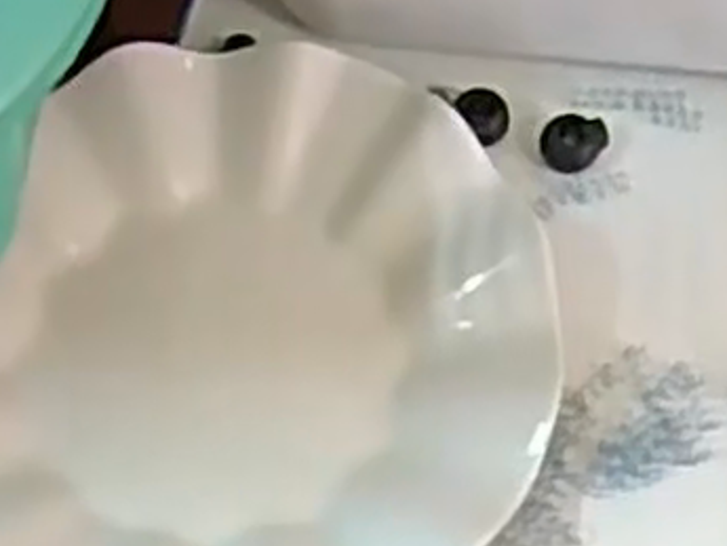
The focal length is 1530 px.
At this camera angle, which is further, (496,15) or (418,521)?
(496,15)

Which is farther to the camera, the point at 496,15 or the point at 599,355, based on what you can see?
the point at 496,15

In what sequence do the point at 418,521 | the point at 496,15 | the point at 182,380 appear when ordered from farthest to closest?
the point at 496,15
the point at 182,380
the point at 418,521

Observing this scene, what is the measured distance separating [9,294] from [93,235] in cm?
2.9

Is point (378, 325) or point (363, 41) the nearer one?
point (378, 325)

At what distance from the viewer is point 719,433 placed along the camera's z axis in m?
0.413

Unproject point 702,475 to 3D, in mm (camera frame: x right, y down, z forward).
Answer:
(92, 55, 408)

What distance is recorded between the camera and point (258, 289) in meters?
0.440

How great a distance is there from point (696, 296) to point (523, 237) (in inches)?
2.25

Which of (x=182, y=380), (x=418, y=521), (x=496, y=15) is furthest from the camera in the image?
(x=496, y=15)

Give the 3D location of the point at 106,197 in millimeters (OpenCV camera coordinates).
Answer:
(-74, -22, 445)

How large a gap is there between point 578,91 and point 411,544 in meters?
0.162

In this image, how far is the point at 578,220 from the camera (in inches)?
17.64

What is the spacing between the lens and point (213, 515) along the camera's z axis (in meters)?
0.402

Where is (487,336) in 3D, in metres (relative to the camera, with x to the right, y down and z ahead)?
(0.034, 0.017, 0.416)

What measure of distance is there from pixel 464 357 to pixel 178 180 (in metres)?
0.101

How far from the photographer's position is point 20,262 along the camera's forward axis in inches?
17.08

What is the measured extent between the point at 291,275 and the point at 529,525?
0.101 m

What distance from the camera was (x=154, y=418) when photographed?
1.372 ft

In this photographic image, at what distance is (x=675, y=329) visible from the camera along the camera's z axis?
1.406 feet

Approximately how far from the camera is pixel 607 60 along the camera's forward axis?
0.477 m

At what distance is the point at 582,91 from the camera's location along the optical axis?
47.3 centimetres

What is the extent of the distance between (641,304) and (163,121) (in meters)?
0.149
